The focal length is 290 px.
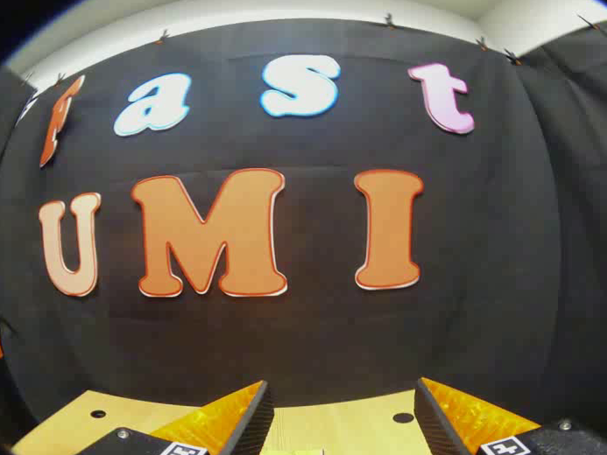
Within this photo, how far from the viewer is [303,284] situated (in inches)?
25.04

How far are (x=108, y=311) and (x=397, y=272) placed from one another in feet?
2.56

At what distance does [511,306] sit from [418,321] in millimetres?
313

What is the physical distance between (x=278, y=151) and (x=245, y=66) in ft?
1.09

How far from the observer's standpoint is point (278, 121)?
2.132ft

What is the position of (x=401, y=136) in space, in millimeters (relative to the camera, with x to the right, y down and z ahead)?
(250, -282, 676)

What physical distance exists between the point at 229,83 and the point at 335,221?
1.679 ft

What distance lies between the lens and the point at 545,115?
2.006 feet

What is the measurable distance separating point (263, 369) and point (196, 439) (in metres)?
0.65

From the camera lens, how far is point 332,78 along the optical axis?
0.67 m

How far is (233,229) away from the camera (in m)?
0.62

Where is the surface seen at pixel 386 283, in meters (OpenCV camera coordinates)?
(0.203, 0.155, 0.650)

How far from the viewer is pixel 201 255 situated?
61.5cm

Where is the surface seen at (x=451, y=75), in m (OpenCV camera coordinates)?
(0.454, -0.591, 0.701)

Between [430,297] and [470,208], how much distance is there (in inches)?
12.05

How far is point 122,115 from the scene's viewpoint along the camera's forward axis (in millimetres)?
628

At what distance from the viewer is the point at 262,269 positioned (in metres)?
0.63

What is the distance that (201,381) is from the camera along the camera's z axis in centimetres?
60.9
